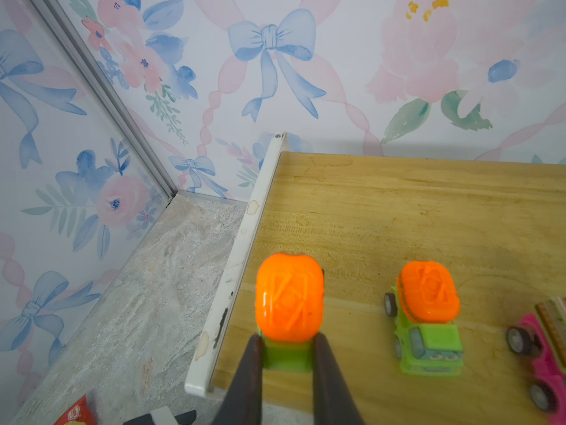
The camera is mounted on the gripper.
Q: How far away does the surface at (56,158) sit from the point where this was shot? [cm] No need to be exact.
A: 49 centimeters
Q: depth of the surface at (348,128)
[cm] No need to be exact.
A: 43 centimeters
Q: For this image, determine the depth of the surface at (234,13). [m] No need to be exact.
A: 0.36 meters
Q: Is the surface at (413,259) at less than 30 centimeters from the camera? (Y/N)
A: Y
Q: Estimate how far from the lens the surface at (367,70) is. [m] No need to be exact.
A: 0.36 meters
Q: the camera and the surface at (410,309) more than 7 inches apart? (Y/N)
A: N
